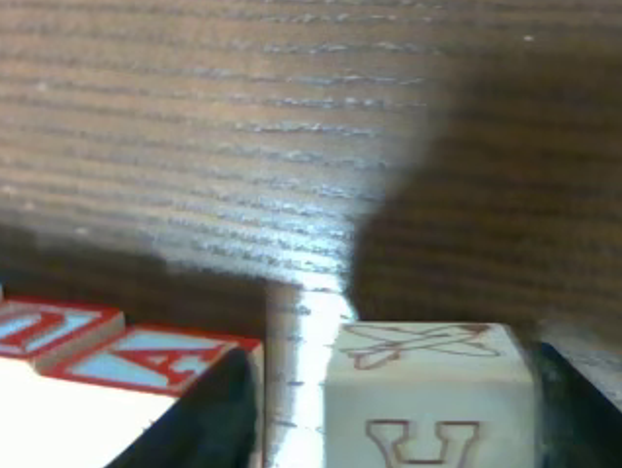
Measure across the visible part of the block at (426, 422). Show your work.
Actual size ~ 2.8 cm
Opposite edges: (325, 422), (536, 422)
Apparent size = 536 - 325 = 211 px
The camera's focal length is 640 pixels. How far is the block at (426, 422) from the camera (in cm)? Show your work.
Depth = focal length * actual size / apparent size = 640 * 2.8 / 211 = 8.5 cm
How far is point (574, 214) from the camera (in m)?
0.11
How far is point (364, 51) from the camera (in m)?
0.12
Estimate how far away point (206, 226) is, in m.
0.13
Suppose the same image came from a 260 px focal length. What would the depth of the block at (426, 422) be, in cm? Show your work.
Depth = focal length * actual size / apparent size = 260 * 2.8 / 211 = 3.5 cm
